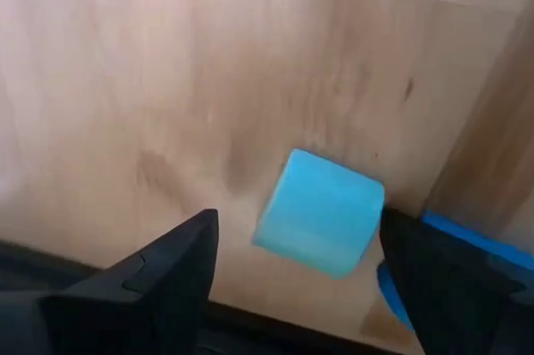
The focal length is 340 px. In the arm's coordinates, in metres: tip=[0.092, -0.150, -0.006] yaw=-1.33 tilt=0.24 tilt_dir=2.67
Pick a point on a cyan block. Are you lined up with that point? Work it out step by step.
Cyan block: pixel (319, 212)
Spot straight below the gripper: (298, 229)
Offset right in the picture ≈ 0.006 m
Offset up in the picture ≈ 0.015 m
Picture right, in the arm's axes = (cos(yaw), sin(yaw)) = (cos(-1.33), sin(-1.33)) = (0.238, -0.971)
Picture up, in the arm's axes = (-sin(yaw), cos(yaw)) = (0.971, 0.238)
Move = offset right × picture right + offset up × picture up = 0.006 × (0.238, -0.971) + 0.015 × (0.971, 0.238) = (0.016, -0.002) m
Target = tip + move = (0.092, -0.150) + (0.016, -0.002) = (0.108, -0.152) m
Length of the move = √(0.016² + (-0.002)²) = 0.016 m
Lined up (within 0.02 m)? 0.016 < 0.02, so yes
